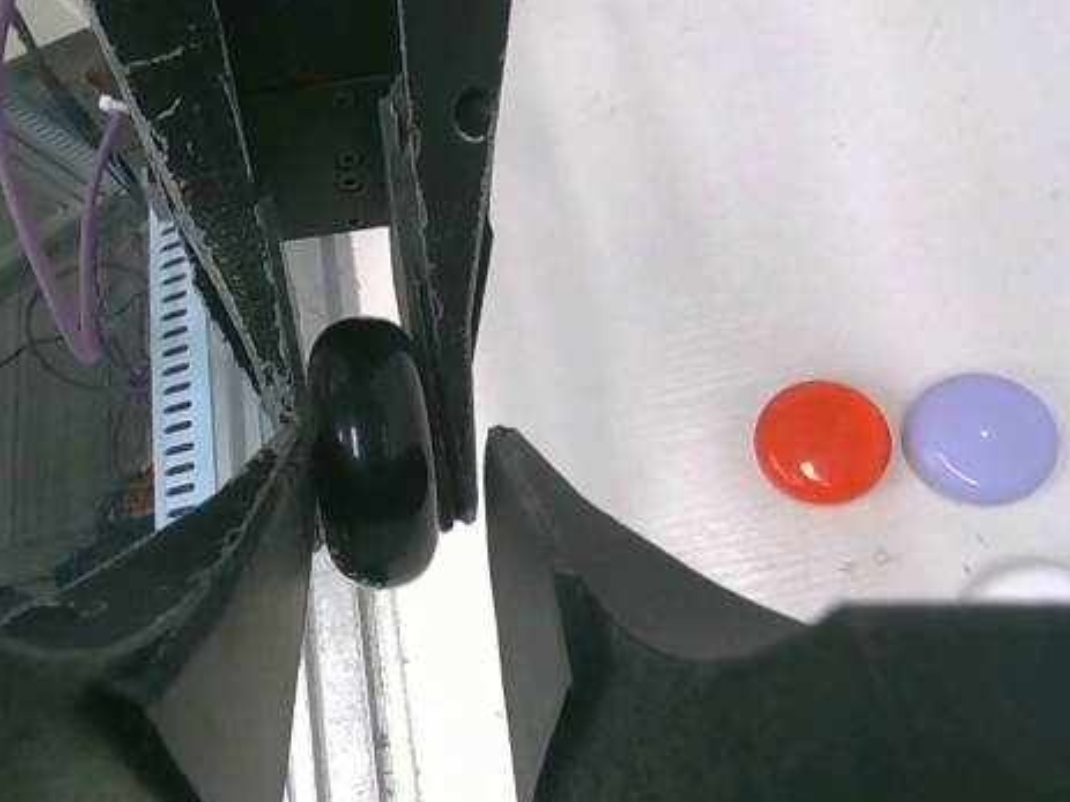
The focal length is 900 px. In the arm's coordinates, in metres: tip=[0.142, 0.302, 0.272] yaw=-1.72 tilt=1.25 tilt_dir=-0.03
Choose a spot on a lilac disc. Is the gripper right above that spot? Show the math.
Lilac disc: pixel (978, 435)
Going straight down, the gripper lands at: (455, 475)
Offset right in the picture: about 0.136 m
Offset up in the picture: about 0.042 m
Picture right, in the arm's axes = (cos(yaw), sin(yaw)) = (cos(-1.72), sin(-1.72)) = (-0.149, -0.989)
Picture up, in the arm's axes = (-sin(yaw), cos(yaw)) = (0.989, -0.149)
Move = offset right * picture right + offset up * picture up = 0.136 * (-0.149, -0.989) + 0.042 * (0.989, -0.149) = (0.021, -0.141) m
New position = tip + move = (0.142, 0.302) + (0.021, -0.141) = (0.163, 0.161) m
Distance to move = sqrt(0.021^2 + (-0.141)^2) = 0.143 m
Lined up (within 0.02 m)? 0.143 >= 0.02, so no
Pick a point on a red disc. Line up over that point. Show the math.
Red disc: pixel (826, 444)
Going straight down, the gripper lands at: (455, 475)
Offset right in the picture: about 0.085 m
Offset up in the picture: about 0.043 m
Picture right, in the arm's axes = (cos(yaw), sin(yaw)) = (cos(-1.72), sin(-1.72)) = (-0.149, -0.989)
Picture up, in the arm's axes = (-sin(yaw), cos(yaw)) = (0.989, -0.149)
Move = offset right * picture right + offset up * picture up = 0.085 * (-0.149, -0.989) + 0.043 * (0.989, -0.149) = (0.030, -0.090) m
New position = tip + move = (0.142, 0.302) + (0.030, -0.090) = (0.172, 0.212) m
Distance to move = sqrt(0.030^2 + (-0.090)^2) = 0.095 m
Lined up already (within 0.02 m)? 0.095 >= 0.02, so no
